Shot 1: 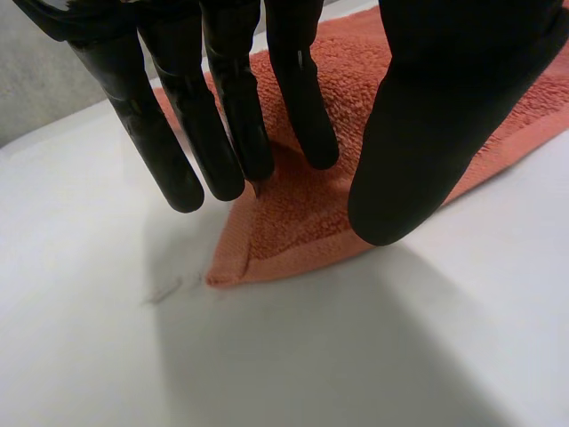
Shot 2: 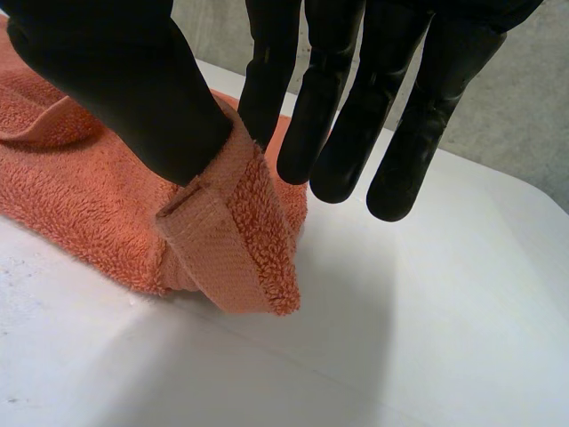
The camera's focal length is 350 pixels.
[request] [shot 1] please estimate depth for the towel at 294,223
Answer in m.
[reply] 0.137 m
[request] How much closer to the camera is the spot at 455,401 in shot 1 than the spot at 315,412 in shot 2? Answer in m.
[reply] 0.041 m
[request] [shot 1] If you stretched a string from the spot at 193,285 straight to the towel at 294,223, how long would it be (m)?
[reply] 0.046 m
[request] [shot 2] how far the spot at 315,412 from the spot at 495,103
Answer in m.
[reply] 0.583 m
